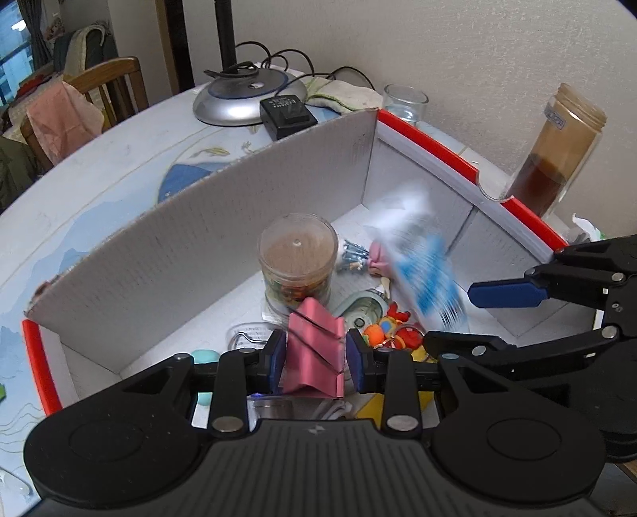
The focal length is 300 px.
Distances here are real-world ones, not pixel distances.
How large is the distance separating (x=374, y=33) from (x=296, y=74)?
6.55 inches

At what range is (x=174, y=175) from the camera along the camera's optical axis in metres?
0.318

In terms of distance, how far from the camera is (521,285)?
141 mm

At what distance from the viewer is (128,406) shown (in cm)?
5.8

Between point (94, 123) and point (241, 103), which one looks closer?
point (241, 103)

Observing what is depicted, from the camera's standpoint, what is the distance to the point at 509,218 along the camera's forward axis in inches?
6.64

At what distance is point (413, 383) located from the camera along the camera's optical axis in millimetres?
78

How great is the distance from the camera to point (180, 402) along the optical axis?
0.072 m

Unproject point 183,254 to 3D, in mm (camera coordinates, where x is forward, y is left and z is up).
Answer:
(173, 82, 6)

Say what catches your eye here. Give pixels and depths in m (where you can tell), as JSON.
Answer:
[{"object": "pink binder clip", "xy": [317, 350], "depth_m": 0.143}, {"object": "open white cardboard box", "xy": [207, 255], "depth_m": 0.190}, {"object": "pale table", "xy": [120, 167], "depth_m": 0.329}, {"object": "clear round container", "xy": [297, 259]}]

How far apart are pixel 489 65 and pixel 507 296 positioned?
390 mm

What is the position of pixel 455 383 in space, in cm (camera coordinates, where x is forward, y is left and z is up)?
(7.5, -4.0, -3.4)

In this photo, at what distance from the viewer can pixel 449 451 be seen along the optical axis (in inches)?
1.87

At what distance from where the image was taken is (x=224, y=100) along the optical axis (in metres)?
0.369

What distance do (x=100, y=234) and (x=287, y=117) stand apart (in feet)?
0.827

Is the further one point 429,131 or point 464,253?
point 429,131

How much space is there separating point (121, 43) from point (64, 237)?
1.791 m

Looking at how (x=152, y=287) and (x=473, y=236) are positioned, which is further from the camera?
(x=473, y=236)
